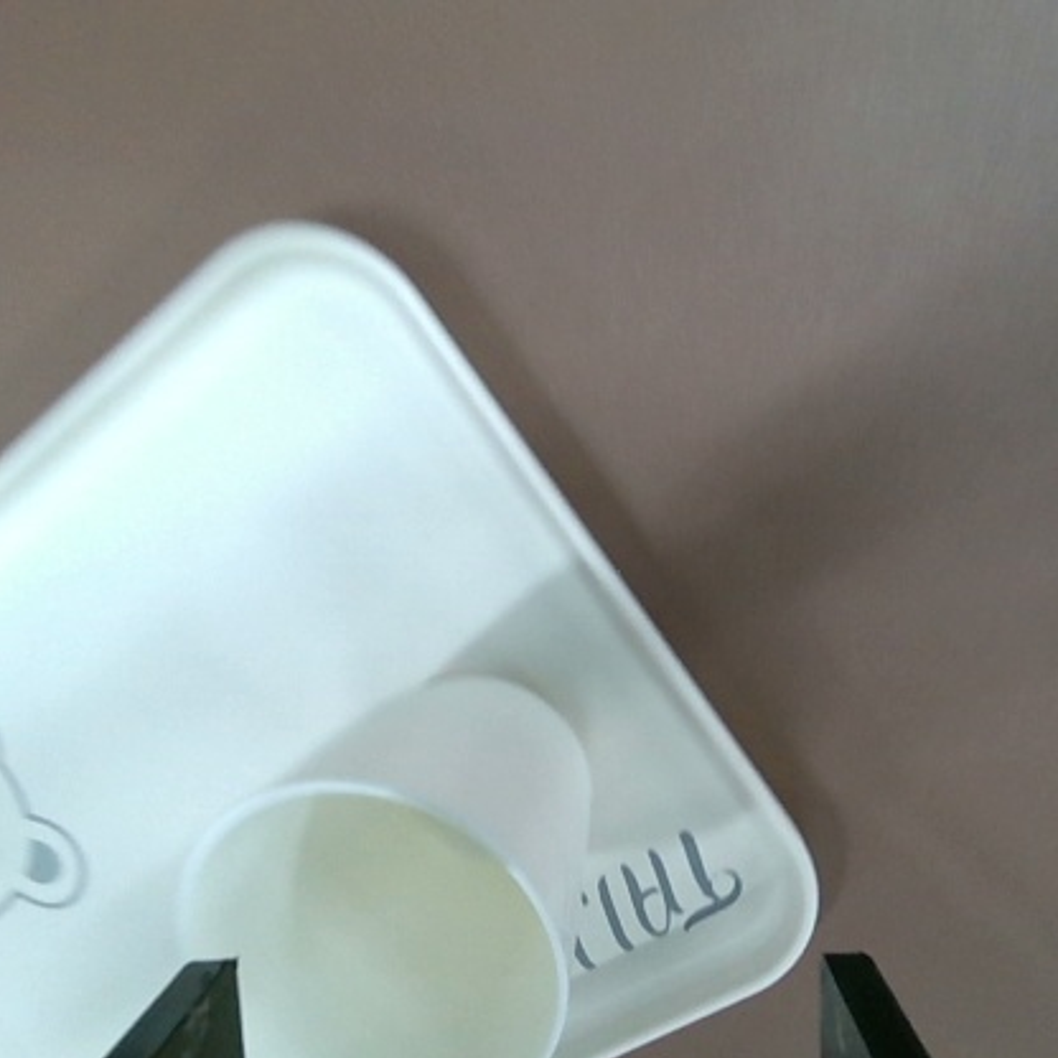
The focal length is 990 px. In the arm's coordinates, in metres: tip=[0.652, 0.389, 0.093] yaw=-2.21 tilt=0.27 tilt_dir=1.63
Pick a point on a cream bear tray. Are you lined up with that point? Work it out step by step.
Cream bear tray: at (281, 515)
Where the gripper would land: (553, 920)
Offset right in the picture ~ -0.087 m
Offset up in the picture ~ 0.058 m
Picture right, in the arm's axes = (cos(yaw), sin(yaw)) = (cos(-2.21), sin(-2.21)) = (-0.597, -0.803)
Picture up, in the arm's axes = (-sin(yaw), cos(yaw)) = (0.803, -0.597)
Move = offset right * picture right + offset up * picture up = -0.087 * (-0.597, -0.803) + 0.058 * (0.803, -0.597) = (0.099, 0.035) m
Target = tip + move = (0.652, 0.389) + (0.099, 0.035) = (0.751, 0.424) m
Distance to move = sqrt(0.099**2 + 0.035**2) = 0.105 m
Lined up (within 0.02 m)? 0.105 >= 0.02, so no
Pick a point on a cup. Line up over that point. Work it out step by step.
Cup: at (456, 787)
Where the gripper would land: (553, 920)
Offset right in the picture ~ -0.020 m
Offset up in the picture ~ 0.021 m
Picture right, in the arm's axes = (cos(yaw), sin(yaw)) = (cos(-2.21), sin(-2.21)) = (-0.597, -0.803)
Picture up, in the arm's axes = (-sin(yaw), cos(yaw)) = (0.803, -0.597)
Move = offset right * picture right + offset up * picture up = -0.020 * (-0.597, -0.803) + 0.021 * (0.803, -0.597) = (0.029, 0.004) m
Target = tip + move = (0.652, 0.389) + (0.029, 0.004) = (0.681, 0.393) m
Distance to move = sqrt(0.029**2 + 0.004**2) = 0.029 m
Lined up before moving (within 0.02 m)? 0.029 >= 0.02, so no
